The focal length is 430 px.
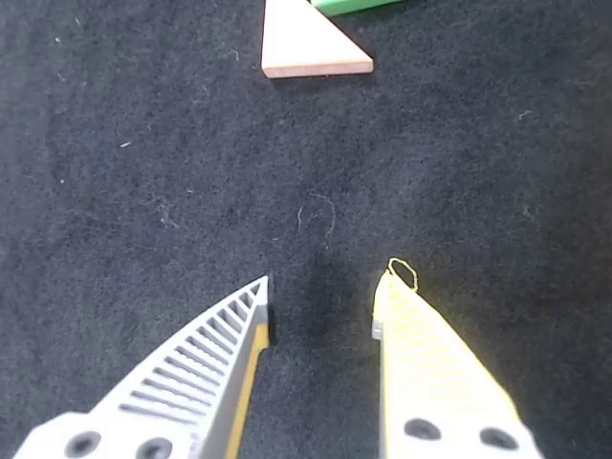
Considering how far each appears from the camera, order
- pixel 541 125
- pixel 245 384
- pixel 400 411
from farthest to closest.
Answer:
pixel 541 125 > pixel 245 384 > pixel 400 411

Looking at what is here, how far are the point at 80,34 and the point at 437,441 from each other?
7.46 inches

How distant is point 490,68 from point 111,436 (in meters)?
0.140

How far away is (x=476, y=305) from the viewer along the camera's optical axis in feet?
0.435

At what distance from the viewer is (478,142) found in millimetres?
135

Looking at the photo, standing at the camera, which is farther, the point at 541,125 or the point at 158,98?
the point at 158,98

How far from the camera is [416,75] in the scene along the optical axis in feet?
0.464

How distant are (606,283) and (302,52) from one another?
0.383ft

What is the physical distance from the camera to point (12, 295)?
0.173 meters

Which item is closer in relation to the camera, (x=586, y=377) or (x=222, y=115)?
(x=586, y=377)

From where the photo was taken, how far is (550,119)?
0.430 ft

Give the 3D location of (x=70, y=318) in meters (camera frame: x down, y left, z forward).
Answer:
(0.033, 0.090, 0.166)

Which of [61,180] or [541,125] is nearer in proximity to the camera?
[541,125]

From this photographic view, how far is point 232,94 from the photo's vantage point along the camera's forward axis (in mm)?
157

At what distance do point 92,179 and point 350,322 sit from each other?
0.370 ft

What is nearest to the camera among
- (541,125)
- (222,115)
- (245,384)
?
(245,384)

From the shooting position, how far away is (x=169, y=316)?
157 millimetres

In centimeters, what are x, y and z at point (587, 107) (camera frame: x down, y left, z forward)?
(-3.7, -8.4, 12.9)

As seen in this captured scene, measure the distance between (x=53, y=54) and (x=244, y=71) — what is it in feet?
0.277

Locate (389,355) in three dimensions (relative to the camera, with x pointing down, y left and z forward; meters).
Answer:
(0.027, -0.018, 0.093)

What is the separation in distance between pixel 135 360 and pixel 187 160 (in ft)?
0.249

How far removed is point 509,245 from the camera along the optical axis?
13.1 cm

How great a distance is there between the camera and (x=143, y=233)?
0.161 metres
